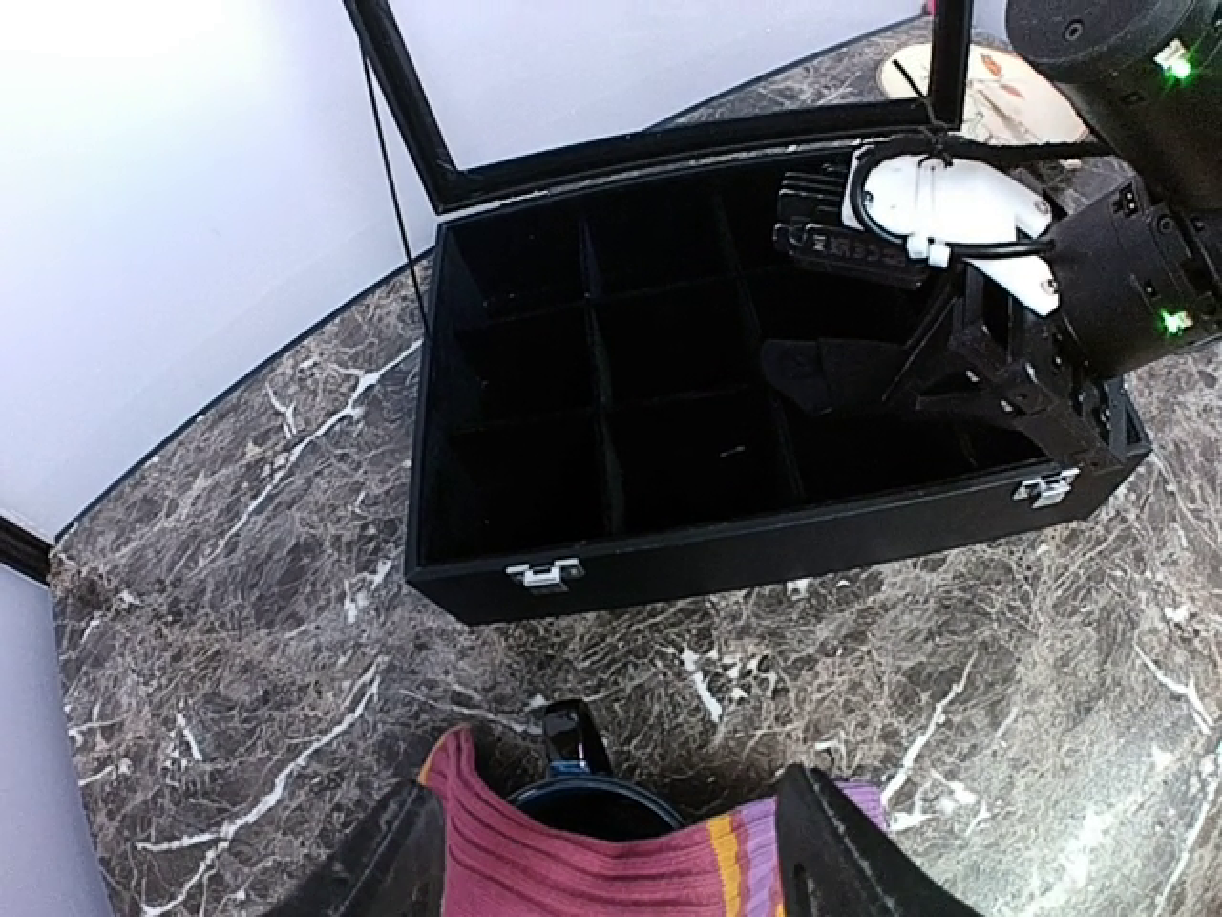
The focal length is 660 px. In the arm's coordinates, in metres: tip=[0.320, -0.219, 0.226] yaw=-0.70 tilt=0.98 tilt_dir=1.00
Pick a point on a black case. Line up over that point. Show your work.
Black case: pixel (613, 459)
Where the gripper would land: (680, 811)
Error right in the image ≈ -0.026 m
Error up in the image ≈ 0.164 m
Image right, in the arm's axes = (cos(yaw), sin(yaw)) = (cos(-0.70), sin(-0.70)) = (0.765, -0.644)
Image up, in the arm's axes = (-sin(yaw), cos(yaw)) = (0.644, 0.765)
Move = error right × image right + error up × image up = -0.026 × (0.765, -0.644) + 0.164 × (0.644, 0.765) = (0.086, 0.142) m
New position = tip + move = (0.320, -0.219) + (0.086, 0.142) = (0.406, -0.077) m
Length of the move = √(0.086² + 0.142²) = 0.166 m
Already lined up (within 0.02 m)? 0.166 ≥ 0.02, so no
